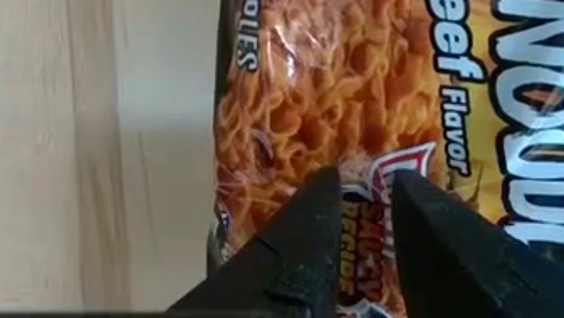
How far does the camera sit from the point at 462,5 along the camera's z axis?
0.094m

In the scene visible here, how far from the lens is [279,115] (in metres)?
0.102

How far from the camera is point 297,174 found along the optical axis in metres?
0.104

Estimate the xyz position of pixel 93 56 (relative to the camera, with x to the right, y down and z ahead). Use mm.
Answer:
(-45, -25, 134)

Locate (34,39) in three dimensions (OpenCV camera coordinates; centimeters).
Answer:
(-5.9, -2.9, 13.4)

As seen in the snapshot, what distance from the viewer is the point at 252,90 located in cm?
10.3

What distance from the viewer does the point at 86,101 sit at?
136 millimetres

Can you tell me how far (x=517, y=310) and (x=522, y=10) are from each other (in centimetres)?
5.6

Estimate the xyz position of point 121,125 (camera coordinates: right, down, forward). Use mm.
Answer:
(-38, -8, 136)

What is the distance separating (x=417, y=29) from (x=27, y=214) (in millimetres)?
103

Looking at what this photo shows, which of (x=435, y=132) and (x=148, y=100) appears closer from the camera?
(x=435, y=132)

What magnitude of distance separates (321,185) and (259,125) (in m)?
0.016

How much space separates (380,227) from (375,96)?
24 mm

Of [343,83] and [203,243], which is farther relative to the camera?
[203,243]

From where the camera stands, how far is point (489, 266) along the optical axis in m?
0.069

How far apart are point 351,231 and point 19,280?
88mm

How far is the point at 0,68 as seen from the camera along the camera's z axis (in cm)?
13.5

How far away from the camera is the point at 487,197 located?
0.101 metres

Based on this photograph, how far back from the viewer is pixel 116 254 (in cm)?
14.1

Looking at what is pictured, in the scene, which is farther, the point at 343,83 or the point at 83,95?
the point at 83,95
